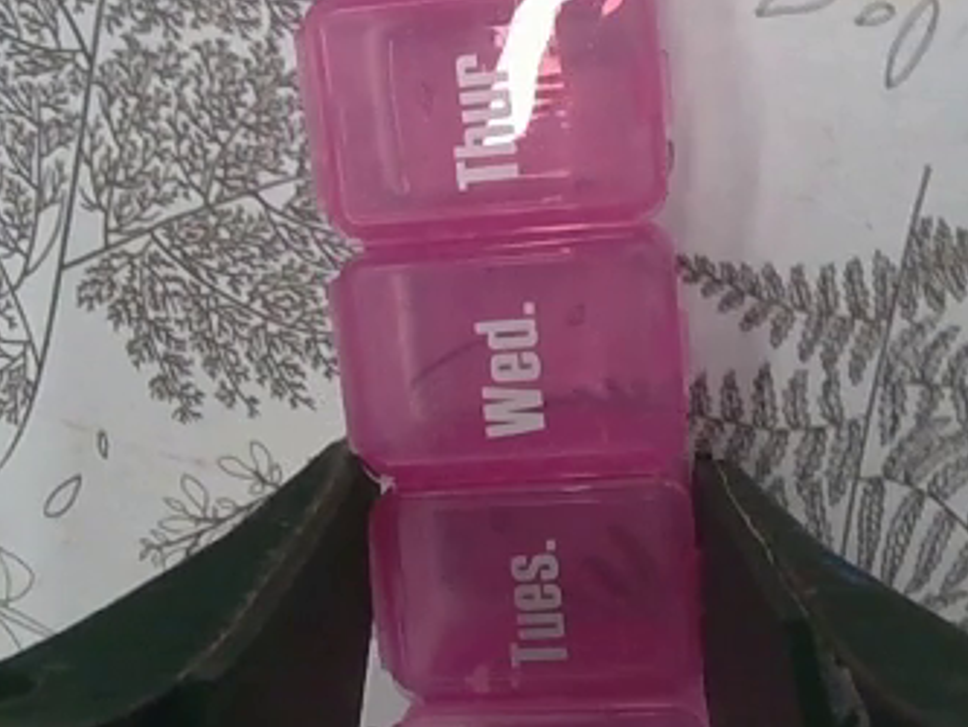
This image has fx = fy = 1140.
Q: So if I just push forward from here, do I pass within 30 mm of the pink pill organiser @ (478, 106)?
A: Yes
B: No
A: B
Q: how far ahead of the gripper tips is the pink pill organiser @ (478, 106) along its axis
A: 16 mm.
